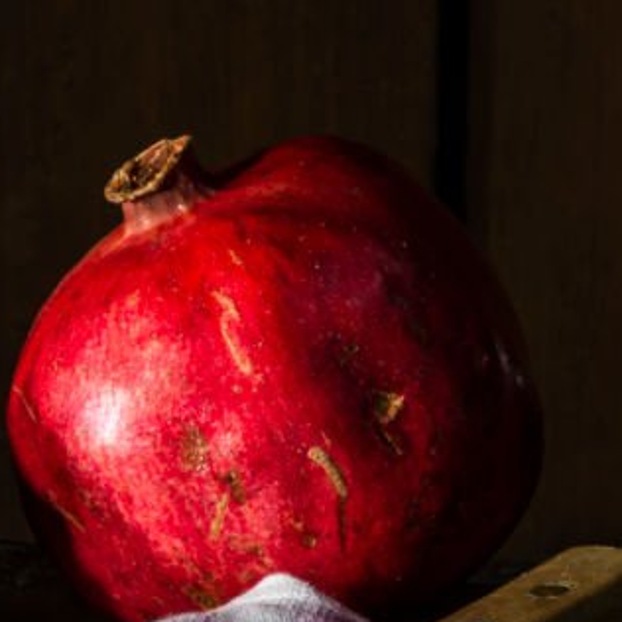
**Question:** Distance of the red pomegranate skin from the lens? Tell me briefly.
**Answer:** Maybe 64.3 centimetres.

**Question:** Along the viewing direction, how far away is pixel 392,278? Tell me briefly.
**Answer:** It's about 65.2 centimetres away.

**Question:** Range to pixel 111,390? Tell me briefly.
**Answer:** It's roughly 65.7 centimetres from the lens.

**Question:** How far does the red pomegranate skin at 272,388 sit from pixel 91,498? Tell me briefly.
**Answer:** Just about 4.6 centimetres.

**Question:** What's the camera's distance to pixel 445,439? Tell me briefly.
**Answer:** 65.4 centimetres or so.

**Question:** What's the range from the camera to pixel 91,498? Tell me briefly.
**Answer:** The depth is 66.9 centimetres.

